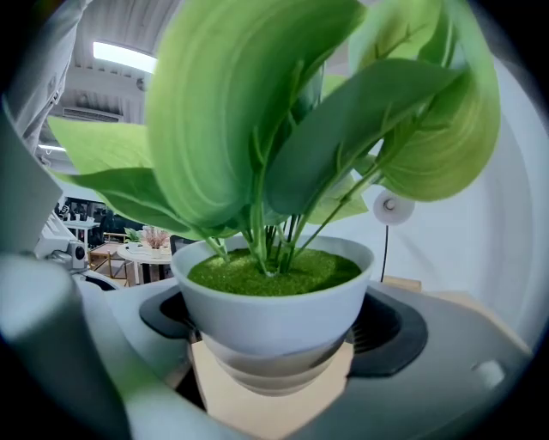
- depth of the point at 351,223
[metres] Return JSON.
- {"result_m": 0.691}
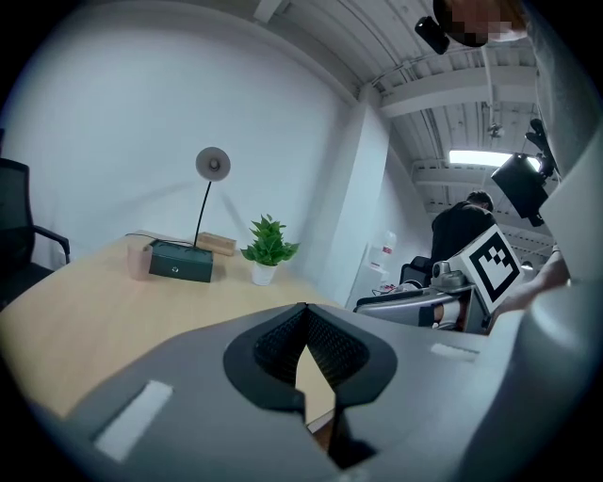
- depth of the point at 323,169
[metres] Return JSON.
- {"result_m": 1.347}
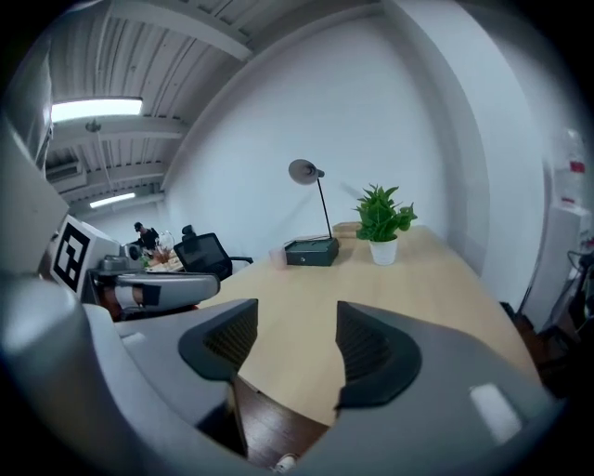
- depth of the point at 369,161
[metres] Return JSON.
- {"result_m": 0.887}
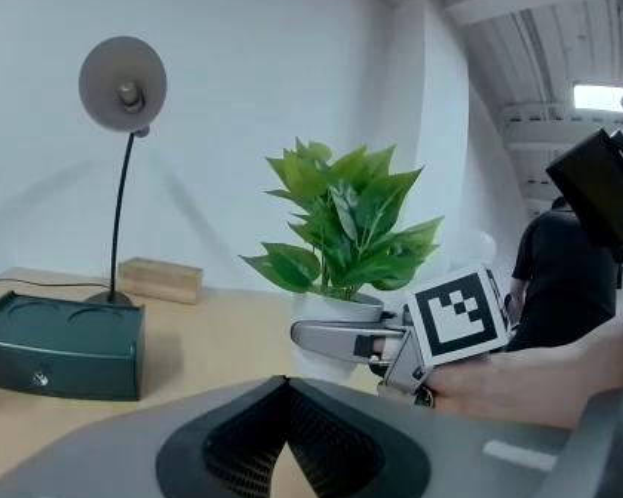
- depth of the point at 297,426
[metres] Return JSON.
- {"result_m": 0.083}
